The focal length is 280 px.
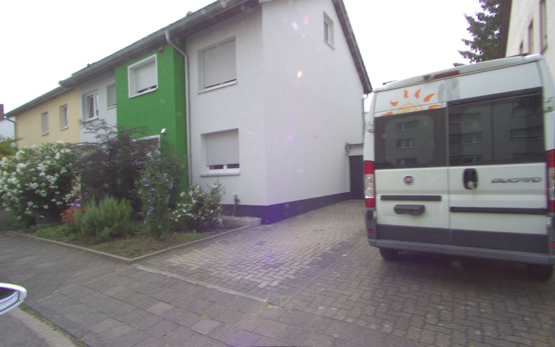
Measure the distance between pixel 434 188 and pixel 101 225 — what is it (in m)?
6.76

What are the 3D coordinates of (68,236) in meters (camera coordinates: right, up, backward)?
(-5.19, -1.37, -7.03)

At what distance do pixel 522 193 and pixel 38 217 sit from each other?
426 inches

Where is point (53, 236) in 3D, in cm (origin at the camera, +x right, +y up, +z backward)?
(-567, -140, -716)

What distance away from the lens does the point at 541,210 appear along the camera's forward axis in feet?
9.20

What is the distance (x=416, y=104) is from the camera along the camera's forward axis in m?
3.53

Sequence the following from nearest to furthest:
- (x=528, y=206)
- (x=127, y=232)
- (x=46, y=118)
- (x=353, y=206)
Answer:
(x=528, y=206) < (x=127, y=232) < (x=353, y=206) < (x=46, y=118)

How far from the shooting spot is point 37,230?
7789 mm

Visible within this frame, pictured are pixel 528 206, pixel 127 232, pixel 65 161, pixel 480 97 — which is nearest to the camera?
pixel 528 206

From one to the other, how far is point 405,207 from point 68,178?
970 cm

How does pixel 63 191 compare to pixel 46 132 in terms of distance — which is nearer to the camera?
pixel 63 191

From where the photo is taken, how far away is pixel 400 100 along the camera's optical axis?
11.9 ft

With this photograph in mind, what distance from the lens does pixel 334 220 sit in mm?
8432

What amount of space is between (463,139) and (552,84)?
0.88 m

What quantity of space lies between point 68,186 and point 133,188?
6.58 ft

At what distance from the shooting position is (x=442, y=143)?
10.6 feet

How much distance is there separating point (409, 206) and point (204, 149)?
7.32 metres

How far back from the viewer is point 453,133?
3.26 m

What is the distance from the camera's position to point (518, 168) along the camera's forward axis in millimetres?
2949

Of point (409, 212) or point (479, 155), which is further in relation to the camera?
point (409, 212)

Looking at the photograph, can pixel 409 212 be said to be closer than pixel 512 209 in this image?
No

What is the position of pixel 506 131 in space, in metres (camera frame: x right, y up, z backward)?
(2.41, 0.48, -2.99)

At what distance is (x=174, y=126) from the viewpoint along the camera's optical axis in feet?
30.5
